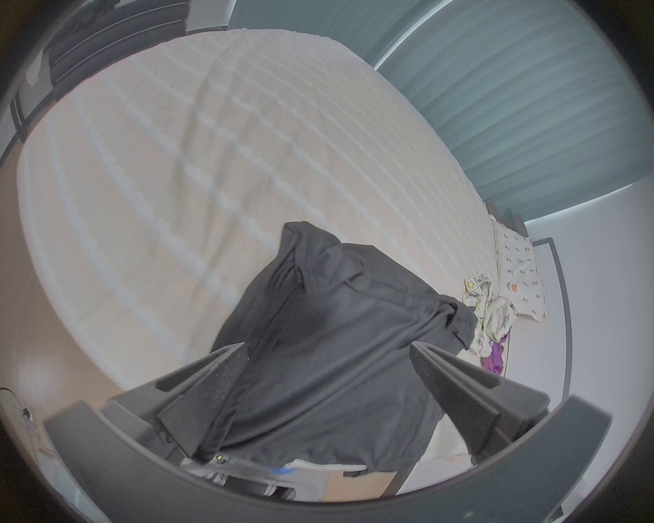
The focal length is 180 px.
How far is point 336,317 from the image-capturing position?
0.222 m

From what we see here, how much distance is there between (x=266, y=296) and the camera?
7.12 inches

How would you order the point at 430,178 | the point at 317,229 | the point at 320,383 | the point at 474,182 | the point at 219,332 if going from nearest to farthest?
the point at 219,332, the point at 320,383, the point at 317,229, the point at 430,178, the point at 474,182

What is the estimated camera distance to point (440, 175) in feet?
1.919

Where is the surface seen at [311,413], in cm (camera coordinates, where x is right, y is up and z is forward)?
(-1.8, -18.4, 17.3)

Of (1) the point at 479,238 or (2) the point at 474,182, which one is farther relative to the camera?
(2) the point at 474,182

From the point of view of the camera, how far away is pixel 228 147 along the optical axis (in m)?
0.202

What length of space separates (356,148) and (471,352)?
2.225 ft

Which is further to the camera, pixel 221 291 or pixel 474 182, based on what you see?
pixel 474 182

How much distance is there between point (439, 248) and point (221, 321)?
1.624 ft

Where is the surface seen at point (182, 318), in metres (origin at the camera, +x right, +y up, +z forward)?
(-0.145, -0.058, 0.142)

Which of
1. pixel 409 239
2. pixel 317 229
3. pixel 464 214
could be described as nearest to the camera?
pixel 317 229

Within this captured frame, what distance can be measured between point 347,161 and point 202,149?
0.813 ft

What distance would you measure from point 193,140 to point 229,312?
9.25 inches

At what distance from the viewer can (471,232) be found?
2.075 ft

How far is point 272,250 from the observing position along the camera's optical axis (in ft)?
0.680

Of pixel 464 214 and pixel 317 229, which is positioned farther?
pixel 464 214

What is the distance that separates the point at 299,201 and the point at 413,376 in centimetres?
35.8

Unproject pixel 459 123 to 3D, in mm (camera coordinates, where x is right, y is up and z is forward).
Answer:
(969, 1006, 879)

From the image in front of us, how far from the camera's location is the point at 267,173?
8.87 inches

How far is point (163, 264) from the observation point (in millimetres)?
142

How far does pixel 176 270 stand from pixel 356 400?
0.906ft

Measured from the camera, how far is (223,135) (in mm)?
200
